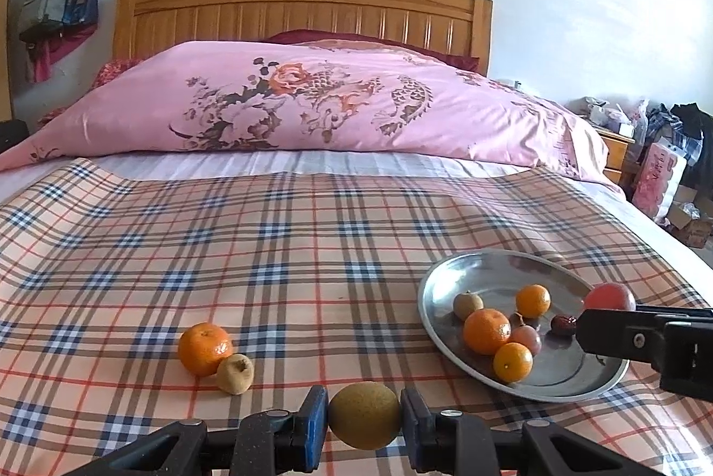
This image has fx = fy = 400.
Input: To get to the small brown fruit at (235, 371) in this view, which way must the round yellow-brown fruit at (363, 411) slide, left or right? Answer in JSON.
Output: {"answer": "left"}
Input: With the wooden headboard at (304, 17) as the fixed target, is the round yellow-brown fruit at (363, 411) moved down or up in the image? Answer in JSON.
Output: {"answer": "up"}
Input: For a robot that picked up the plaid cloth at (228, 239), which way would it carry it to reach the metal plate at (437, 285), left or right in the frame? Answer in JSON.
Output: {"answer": "right"}
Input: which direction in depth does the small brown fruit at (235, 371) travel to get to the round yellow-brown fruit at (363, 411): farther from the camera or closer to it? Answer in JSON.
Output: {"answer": "closer"}
